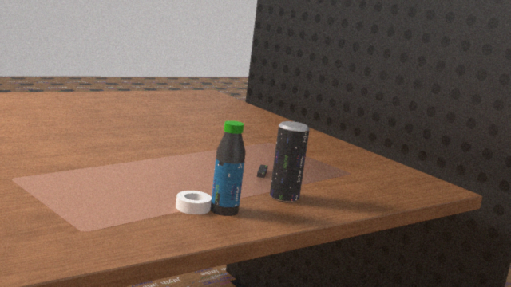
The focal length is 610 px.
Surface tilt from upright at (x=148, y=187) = 90 deg
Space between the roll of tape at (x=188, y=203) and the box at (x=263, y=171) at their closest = 19.1 cm
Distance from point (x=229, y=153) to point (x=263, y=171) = 25.0 cm
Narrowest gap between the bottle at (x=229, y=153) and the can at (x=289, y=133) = 8.5 cm
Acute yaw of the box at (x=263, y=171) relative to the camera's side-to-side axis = 83 deg
